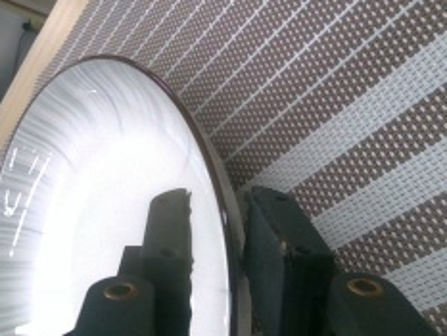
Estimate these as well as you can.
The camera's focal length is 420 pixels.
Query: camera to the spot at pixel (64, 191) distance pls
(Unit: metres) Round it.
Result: 0.21 m.
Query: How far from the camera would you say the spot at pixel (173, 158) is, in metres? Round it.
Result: 0.17 m.
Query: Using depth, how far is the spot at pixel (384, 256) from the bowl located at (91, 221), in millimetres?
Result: 143 mm.
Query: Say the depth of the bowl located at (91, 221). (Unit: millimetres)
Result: 206 mm.
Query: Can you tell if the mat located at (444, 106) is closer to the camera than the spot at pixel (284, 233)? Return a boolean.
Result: False
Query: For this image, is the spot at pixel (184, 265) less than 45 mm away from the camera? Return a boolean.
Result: False
